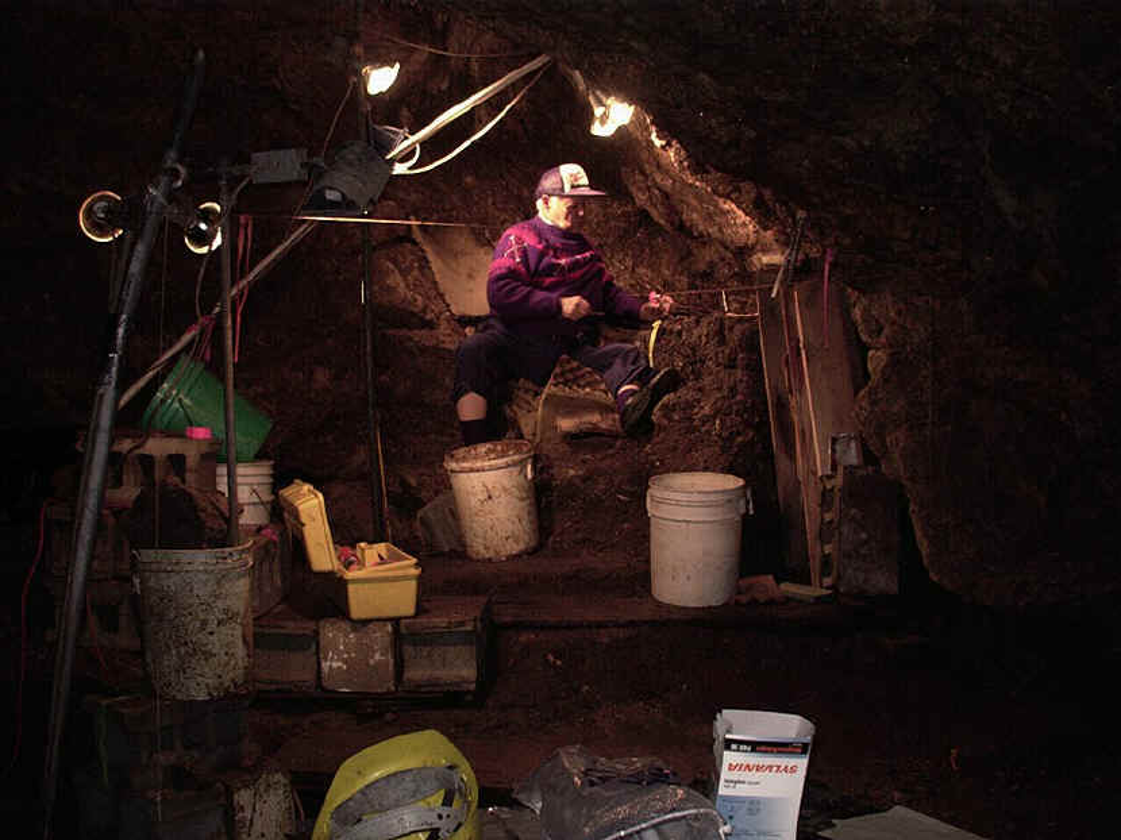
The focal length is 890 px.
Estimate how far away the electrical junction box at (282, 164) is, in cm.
411.7
